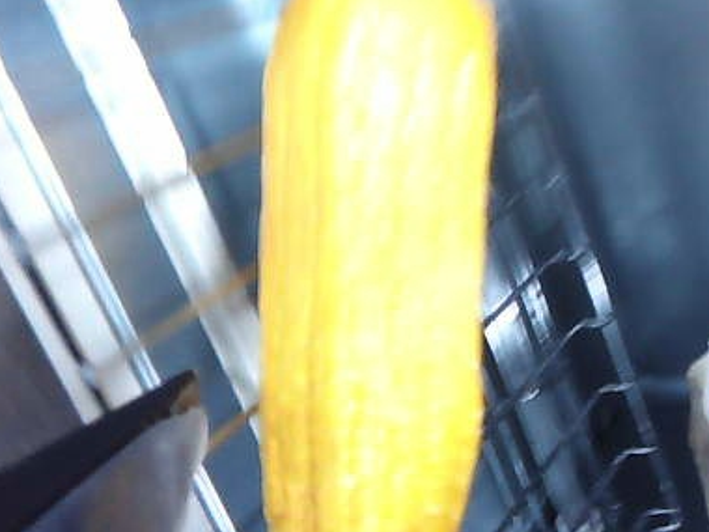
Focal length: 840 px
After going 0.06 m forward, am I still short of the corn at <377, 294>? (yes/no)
No.
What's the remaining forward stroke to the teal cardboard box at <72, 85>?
I can't find the teal cardboard box in this picture.
